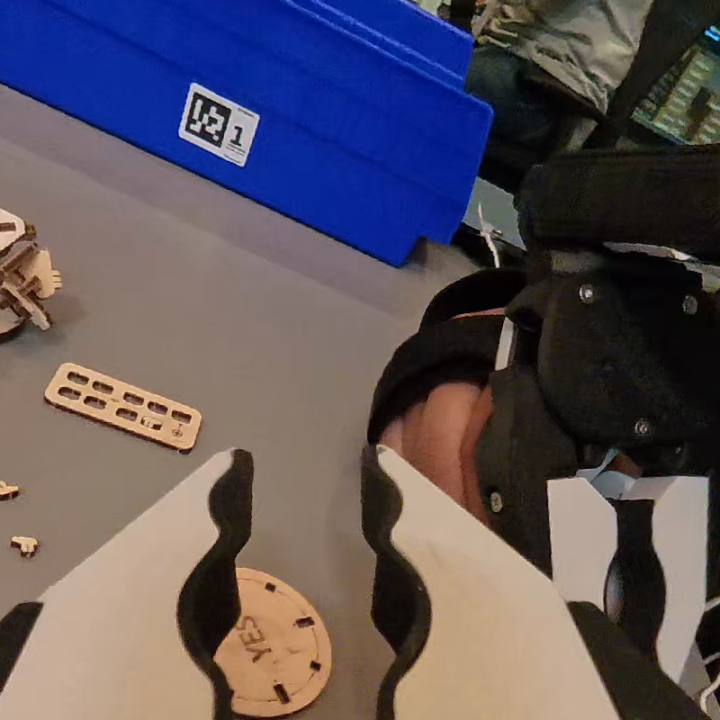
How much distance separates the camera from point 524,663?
8.1cm

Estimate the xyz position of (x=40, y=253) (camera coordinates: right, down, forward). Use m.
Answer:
(-0.115, -0.033, 0.271)

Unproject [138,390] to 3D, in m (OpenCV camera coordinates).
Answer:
(-0.084, 0.015, 0.273)

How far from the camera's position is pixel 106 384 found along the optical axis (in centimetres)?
26.9

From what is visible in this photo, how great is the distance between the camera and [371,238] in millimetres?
477

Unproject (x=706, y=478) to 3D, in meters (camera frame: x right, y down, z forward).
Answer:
(0.109, 0.041, 0.233)

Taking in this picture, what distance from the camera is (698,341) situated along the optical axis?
233 mm

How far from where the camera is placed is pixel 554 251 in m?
0.227

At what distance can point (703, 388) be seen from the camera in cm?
23.1

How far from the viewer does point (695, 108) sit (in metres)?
5.531

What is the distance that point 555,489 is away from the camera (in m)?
0.205

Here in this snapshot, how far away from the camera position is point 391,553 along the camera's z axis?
0.102 m
